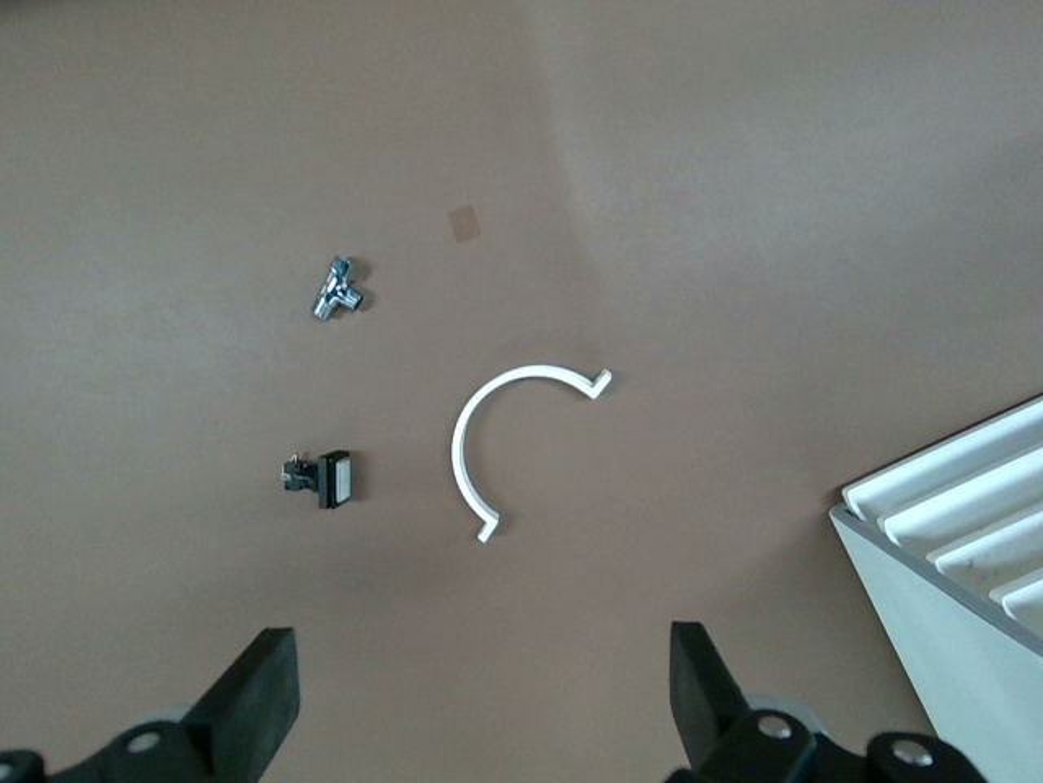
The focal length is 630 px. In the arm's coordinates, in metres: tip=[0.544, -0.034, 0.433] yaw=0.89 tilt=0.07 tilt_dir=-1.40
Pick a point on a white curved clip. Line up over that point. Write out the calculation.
White curved clip: pixel (538, 371)
Spot straight below the gripper: (536, 401)
Offset right in the picture: about 0.003 m
Offset up in the picture: about 0.028 m
Picture right, in the arm's axes = (cos(yaw), sin(yaw)) = (cos(0.89), sin(0.89)) = (0.629, 0.777)
Picture up, in the arm's axes = (-sin(yaw), cos(yaw)) = (-0.777, 0.629)
Move = offset right * picture right + offset up * picture up = 0.003 * (0.629, 0.777) + 0.028 * (-0.777, 0.629) = (-0.020, 0.020) m
New position = tip + move = (0.544, -0.034) + (-0.020, 0.020) = (0.524, -0.014) m
Distance to move = sqrt((-0.020)^2 + 0.020^2) = 0.028 m
Lined up already (within 0.02 m)? 0.028 >= 0.02, so no
